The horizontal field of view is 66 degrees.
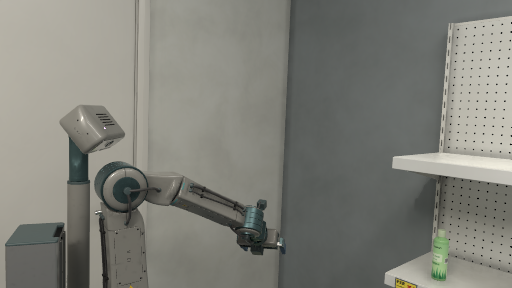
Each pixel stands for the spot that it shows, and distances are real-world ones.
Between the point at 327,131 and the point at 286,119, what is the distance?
299 millimetres

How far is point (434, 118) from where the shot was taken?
64.26 inches

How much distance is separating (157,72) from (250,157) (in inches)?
26.78

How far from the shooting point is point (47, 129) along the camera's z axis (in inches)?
56.70

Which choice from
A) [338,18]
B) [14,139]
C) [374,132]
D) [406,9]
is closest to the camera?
[14,139]

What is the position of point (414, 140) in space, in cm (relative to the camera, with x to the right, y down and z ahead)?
(68.1, -1.5, 169.8)

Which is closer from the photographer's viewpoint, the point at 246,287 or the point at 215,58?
the point at 215,58

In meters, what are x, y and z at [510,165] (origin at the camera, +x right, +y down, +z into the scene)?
(0.768, 0.065, 1.194)

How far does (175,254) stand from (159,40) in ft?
3.19

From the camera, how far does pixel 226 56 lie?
194.4 cm

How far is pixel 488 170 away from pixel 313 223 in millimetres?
1131

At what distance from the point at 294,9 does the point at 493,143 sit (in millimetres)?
1241

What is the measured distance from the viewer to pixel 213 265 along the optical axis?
2003 mm

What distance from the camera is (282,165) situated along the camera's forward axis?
2278mm

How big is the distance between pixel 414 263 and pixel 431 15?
3.264 ft

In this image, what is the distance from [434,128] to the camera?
163.3 cm

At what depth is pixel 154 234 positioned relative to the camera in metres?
1.76

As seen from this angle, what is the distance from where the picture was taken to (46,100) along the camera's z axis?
4.691ft

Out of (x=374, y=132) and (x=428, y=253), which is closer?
(x=428, y=253)

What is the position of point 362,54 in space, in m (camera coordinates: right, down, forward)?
(0.505, -0.425, 1.877)

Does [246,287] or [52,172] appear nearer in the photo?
[52,172]

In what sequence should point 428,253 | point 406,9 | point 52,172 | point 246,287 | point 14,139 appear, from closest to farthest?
point 14,139 < point 52,172 < point 428,253 < point 406,9 < point 246,287

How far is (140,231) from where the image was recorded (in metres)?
0.86
